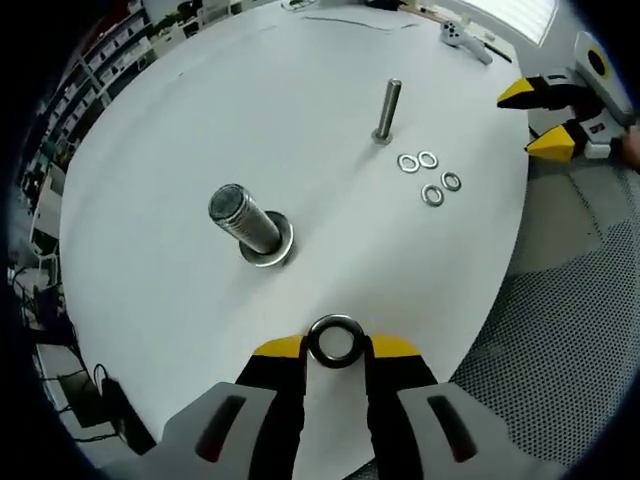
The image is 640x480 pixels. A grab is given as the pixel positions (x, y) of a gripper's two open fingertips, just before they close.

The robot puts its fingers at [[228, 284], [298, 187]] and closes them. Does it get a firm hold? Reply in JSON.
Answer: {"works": true}

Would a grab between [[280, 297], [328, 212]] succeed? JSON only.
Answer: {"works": false, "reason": "misses"}

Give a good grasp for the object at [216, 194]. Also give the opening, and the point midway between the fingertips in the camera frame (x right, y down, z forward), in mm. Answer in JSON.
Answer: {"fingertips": [[232, 269], [277, 190]], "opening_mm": 49, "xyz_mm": [-41, -8, 105]}

